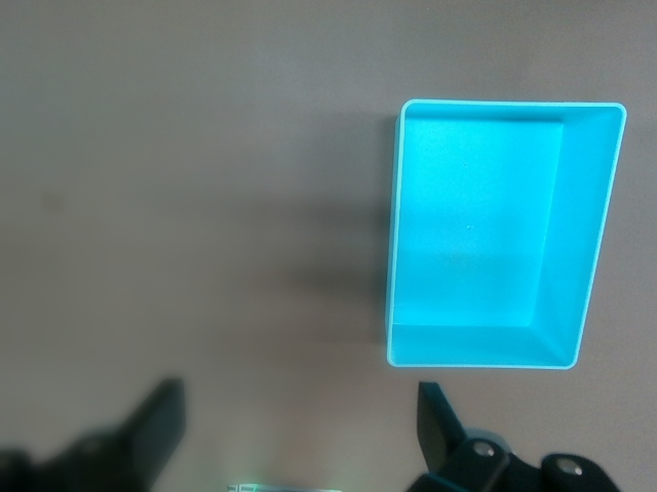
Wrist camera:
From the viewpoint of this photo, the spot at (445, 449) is eleven centimetres away.
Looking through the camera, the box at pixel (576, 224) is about forty-nine centimetres away.
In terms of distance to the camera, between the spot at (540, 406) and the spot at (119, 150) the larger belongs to the spot at (540, 406).
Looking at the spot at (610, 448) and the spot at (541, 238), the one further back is the spot at (610, 448).
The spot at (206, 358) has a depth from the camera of sixty-two centimetres.
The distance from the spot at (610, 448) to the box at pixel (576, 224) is forty-two centimetres.
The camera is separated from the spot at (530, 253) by fifty-six centimetres.
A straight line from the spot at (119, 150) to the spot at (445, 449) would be fifty-seven centimetres long.
